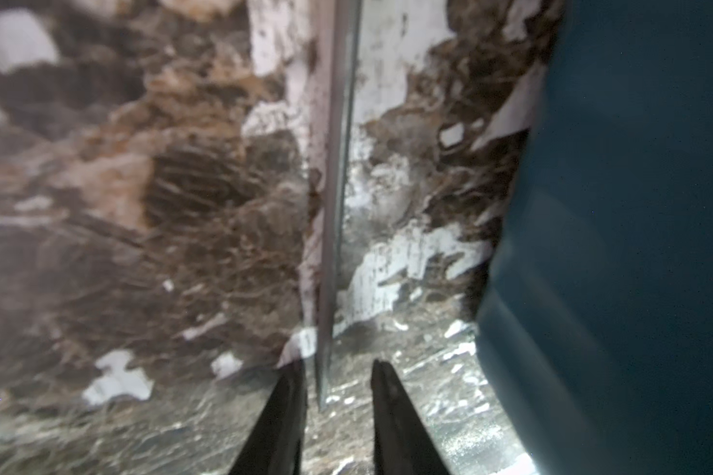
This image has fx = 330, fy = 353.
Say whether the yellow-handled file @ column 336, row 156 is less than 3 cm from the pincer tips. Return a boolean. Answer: false
